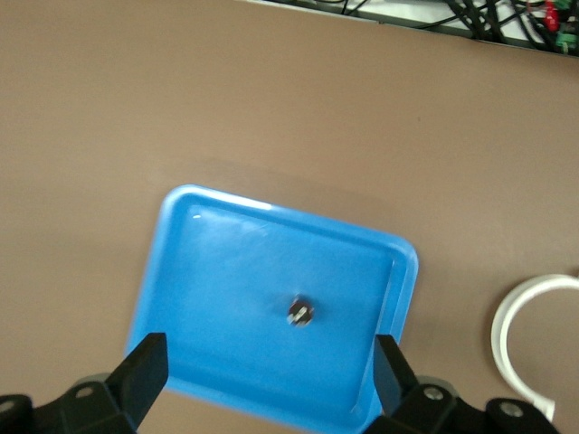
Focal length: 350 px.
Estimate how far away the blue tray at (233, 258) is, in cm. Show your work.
Physical span ~ 26.8 cm
Opposite edges: (245, 411), (296, 211)
Span in the image = sqrt((296 - 245)**2 + (411 - 211)**2) = 206 px
Depth = focal length * physical span / span in the image = 350 * 26.8 / 206 = 45.5 cm
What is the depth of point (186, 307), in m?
0.479
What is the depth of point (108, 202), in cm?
48.5
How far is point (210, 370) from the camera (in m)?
0.477
